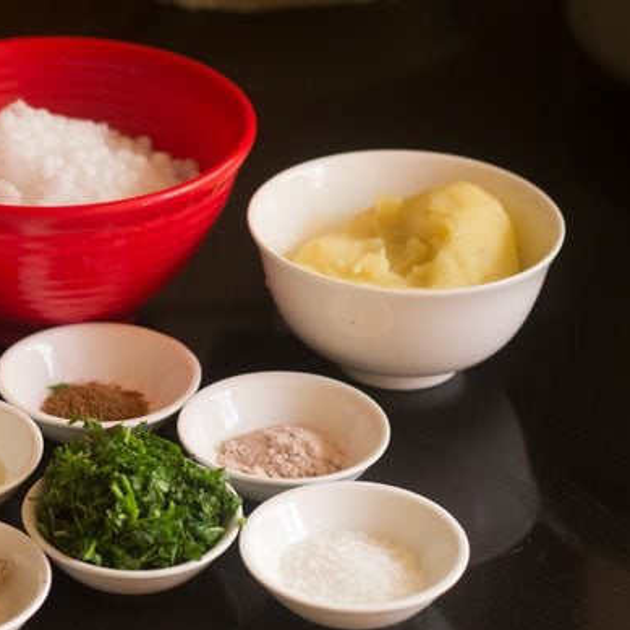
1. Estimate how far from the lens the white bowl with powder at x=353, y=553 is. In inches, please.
I'd estimate 33.1 inches.
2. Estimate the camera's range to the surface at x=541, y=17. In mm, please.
Approximately 1262 millimetres.
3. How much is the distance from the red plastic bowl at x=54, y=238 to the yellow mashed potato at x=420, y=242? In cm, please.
My estimate is 15.5 centimetres.
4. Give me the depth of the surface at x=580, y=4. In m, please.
Estimated at 1.100 metres.
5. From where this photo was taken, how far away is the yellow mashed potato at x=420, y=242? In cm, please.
Somewhere near 95.8 centimetres.
